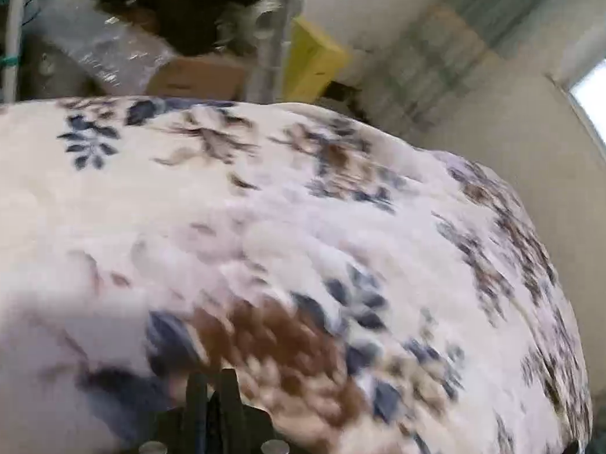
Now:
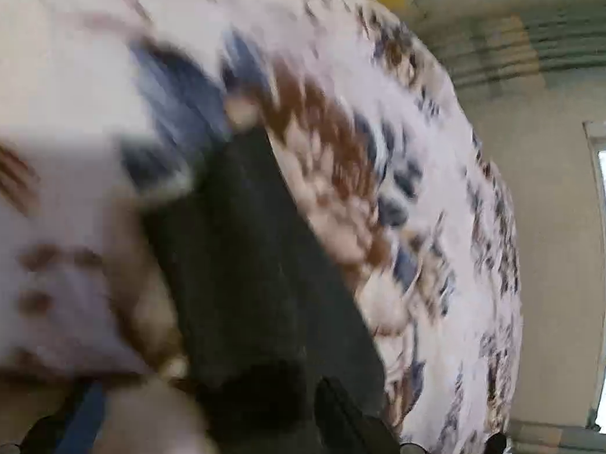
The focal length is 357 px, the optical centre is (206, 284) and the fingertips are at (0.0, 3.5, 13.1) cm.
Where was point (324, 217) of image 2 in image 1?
[282, 418]
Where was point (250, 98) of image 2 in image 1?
[181, 370]
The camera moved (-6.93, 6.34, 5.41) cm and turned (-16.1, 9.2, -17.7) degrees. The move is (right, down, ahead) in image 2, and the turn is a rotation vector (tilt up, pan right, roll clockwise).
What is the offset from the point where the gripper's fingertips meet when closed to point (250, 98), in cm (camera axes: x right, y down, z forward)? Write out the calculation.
Same point in image 1: (181, 370)
Lens distortion: too large to triangulate
Depth by eye ≈ 14.0 cm
Right of the camera ≈ 1.9 cm
Down from the camera ≈ -8.2 cm
Offset = (right, down, depth) - fingertips = (1.9, -8.2, 14.0) - (0.0, 3.5, 13.1) = (1.9, -11.7, 0.9) cm
Between the fingers? no
